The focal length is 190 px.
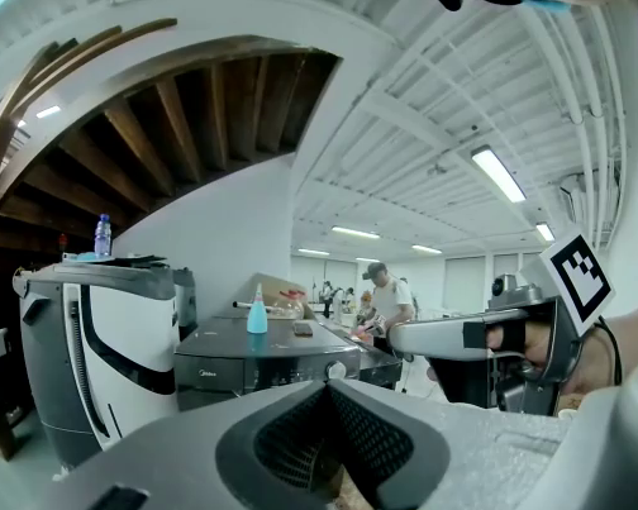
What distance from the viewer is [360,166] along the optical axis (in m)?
2.37

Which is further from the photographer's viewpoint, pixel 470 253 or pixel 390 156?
pixel 470 253

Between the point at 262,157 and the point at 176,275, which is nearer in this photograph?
the point at 176,275

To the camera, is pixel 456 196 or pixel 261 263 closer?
pixel 261 263

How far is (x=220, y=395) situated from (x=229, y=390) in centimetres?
3.2

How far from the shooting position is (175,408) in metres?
0.52

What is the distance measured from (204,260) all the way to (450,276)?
615.0 cm

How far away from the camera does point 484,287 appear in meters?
4.20

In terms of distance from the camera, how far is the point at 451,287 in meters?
4.97

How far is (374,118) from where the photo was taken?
1.61 meters

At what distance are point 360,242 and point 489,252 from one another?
3.73 meters

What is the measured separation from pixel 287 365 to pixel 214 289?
1.52 metres

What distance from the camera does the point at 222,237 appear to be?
1.77 metres

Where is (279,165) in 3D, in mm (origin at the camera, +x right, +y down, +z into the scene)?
(-444, -1013, 2062)

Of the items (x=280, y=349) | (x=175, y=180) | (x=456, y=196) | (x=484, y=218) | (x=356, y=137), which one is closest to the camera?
(x=280, y=349)

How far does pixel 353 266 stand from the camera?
18.971 feet

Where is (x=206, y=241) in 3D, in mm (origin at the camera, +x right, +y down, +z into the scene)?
(-1076, -154, 1711)

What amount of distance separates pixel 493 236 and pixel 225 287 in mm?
5181

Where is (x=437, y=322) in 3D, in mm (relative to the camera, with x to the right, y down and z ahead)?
(88, 48, 122)

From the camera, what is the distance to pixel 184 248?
1.62 m

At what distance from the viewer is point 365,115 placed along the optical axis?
5.265ft

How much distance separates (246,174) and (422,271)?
18.334ft

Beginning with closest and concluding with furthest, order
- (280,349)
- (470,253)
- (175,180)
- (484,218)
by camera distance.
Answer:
(280,349) → (175,180) → (484,218) → (470,253)
